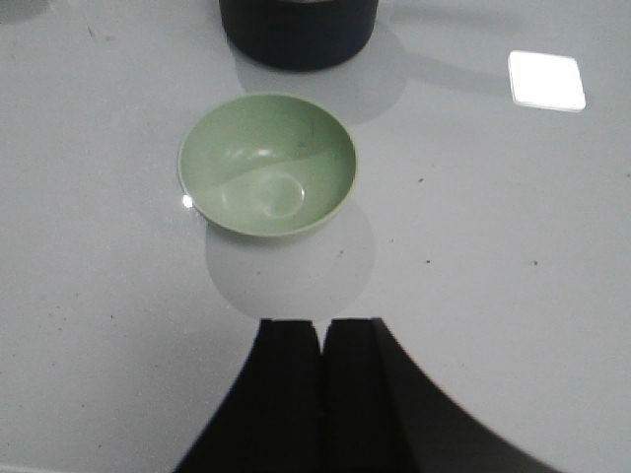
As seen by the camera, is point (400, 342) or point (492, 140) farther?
point (492, 140)

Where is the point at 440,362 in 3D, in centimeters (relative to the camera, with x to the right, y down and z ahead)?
(9.3, 9.9, 35.3)

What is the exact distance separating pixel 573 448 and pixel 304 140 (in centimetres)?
30.2

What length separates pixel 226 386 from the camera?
33.6 cm

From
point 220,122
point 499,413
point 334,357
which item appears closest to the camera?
point 334,357

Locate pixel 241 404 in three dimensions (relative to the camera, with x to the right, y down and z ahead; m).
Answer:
(-0.012, 0.030, 0.081)

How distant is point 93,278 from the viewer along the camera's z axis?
0.367m

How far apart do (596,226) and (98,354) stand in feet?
1.357

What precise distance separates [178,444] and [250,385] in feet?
0.876

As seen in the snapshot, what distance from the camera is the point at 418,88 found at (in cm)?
49.3

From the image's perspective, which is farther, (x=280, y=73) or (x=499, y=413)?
(x=280, y=73)

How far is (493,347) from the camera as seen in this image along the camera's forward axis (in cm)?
36.2

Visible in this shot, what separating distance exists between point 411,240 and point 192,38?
309 millimetres

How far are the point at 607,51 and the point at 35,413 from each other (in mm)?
637

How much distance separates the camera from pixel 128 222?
0.393 m

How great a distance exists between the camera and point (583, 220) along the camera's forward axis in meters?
0.426

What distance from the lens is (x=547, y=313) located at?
37.9 cm

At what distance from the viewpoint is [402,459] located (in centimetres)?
7.2

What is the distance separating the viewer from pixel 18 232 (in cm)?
38.1

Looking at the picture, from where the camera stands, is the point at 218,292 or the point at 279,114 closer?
the point at 218,292

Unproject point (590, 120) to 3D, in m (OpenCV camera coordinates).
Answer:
(0.276, -0.104, 0.486)

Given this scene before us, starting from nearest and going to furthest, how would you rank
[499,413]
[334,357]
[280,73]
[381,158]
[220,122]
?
[334,357]
[499,413]
[220,122]
[381,158]
[280,73]

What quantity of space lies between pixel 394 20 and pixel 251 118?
24.0 cm
